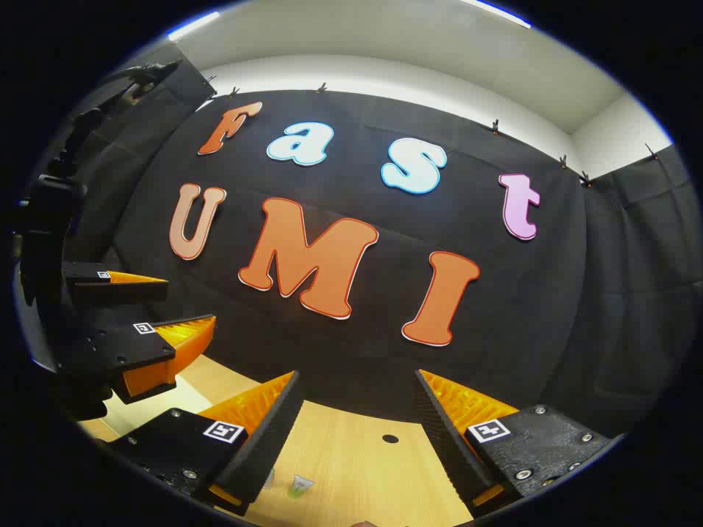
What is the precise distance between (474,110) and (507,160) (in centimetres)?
34.2

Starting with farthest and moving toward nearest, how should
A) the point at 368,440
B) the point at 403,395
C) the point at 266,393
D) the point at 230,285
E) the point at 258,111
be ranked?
1. the point at 258,111
2. the point at 230,285
3. the point at 403,395
4. the point at 368,440
5. the point at 266,393

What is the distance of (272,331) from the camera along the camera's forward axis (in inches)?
25.93

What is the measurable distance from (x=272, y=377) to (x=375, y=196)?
73.2cm

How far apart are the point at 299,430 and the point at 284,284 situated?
49.2 centimetres

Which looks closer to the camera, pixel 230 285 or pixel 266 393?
pixel 266 393

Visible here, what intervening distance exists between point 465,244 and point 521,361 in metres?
0.483

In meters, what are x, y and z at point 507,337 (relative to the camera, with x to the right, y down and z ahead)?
(0.477, 0.254, 0.563)

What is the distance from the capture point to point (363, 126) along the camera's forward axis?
2.341 feet

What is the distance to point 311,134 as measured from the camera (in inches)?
28.69

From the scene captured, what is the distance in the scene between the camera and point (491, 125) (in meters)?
0.689

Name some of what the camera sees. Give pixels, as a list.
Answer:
- wooden table (360, 462)

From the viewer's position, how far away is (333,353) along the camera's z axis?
0.631 meters

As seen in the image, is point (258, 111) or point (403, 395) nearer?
point (403, 395)

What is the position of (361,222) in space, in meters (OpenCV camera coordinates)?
(0.028, -0.132, 0.650)

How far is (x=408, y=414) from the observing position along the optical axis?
1.939 feet

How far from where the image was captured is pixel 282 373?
65.3 centimetres

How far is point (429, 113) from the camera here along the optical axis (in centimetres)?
70.0
